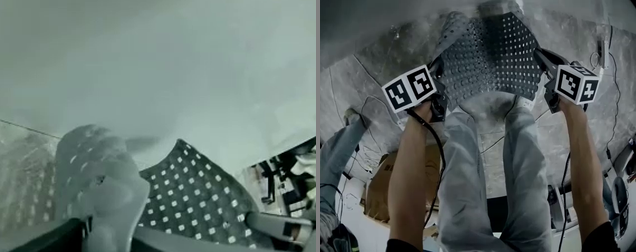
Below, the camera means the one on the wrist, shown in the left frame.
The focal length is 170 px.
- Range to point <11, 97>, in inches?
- I'd estimate 8.9 inches.
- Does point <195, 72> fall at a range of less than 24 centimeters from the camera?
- Nope.
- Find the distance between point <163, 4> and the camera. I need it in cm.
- Close to 20.2 centimeters.
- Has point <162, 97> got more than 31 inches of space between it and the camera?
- Nope.
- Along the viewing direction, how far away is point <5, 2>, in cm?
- Its depth is about 12.4 centimeters.
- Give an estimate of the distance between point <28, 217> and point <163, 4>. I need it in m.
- Just about 0.399 meters.
